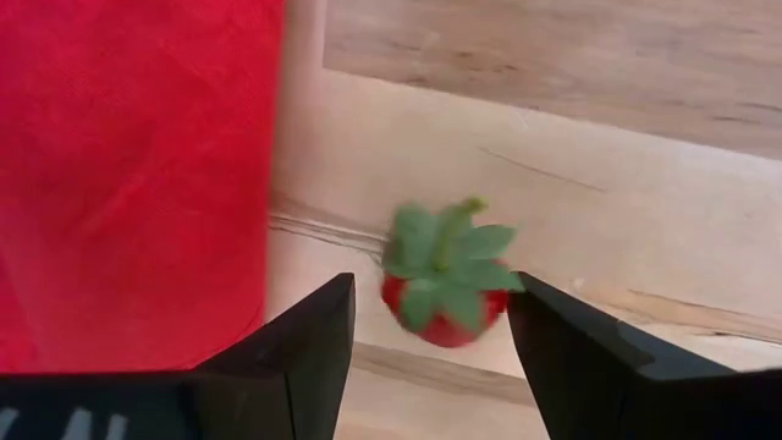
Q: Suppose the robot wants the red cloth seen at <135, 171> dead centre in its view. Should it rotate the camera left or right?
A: Left.
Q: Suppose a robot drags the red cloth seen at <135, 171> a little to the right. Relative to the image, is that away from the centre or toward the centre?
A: Toward the centre.
